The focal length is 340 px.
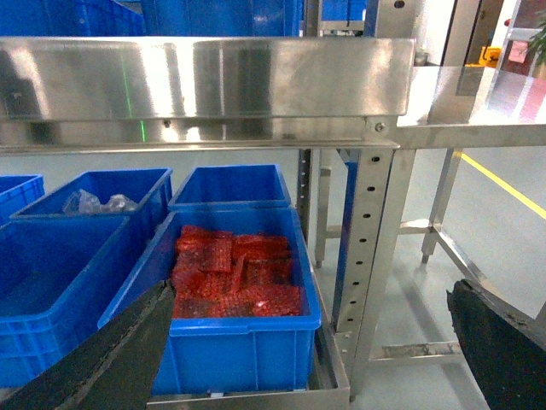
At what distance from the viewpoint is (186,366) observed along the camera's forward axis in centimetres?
57.0

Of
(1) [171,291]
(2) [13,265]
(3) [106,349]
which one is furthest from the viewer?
(2) [13,265]

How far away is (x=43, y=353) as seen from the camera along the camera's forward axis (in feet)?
1.873

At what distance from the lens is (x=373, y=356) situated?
842 millimetres

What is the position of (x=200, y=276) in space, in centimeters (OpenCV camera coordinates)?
(-17.5, 14.3, 76.2)

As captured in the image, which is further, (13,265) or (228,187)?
(228,187)

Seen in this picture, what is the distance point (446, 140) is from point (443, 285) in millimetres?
983

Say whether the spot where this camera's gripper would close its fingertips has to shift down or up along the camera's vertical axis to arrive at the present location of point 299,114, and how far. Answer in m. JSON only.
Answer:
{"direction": "up", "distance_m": 0.117}

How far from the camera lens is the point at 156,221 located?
1.167 m

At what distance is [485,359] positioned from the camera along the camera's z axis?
0.085 metres

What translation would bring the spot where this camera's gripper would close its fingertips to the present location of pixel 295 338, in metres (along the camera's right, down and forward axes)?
(0.017, 0.181, 0.450)

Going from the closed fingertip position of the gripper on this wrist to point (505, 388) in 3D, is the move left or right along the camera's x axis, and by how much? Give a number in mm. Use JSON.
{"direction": "right", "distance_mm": 43}

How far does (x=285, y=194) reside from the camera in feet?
3.379

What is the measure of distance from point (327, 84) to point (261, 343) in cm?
41.4

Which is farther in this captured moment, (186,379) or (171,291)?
(186,379)

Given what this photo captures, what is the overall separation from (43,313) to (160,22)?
2.017 feet

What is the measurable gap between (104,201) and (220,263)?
81.4 centimetres

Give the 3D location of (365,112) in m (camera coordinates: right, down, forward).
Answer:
(0.084, -0.098, 0.336)

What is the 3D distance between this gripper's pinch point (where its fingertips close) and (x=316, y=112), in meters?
0.260

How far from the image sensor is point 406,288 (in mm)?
1337

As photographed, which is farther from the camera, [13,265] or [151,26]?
[13,265]

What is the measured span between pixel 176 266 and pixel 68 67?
59.5 cm

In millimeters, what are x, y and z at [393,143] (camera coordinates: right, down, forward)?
(123, -75, 370)

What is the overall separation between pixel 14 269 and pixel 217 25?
0.804 meters

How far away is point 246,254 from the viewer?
839 millimetres

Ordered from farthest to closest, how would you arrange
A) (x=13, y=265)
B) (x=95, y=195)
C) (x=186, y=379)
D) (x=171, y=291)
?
1. (x=95, y=195)
2. (x=13, y=265)
3. (x=186, y=379)
4. (x=171, y=291)

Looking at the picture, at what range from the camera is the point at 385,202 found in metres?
0.577
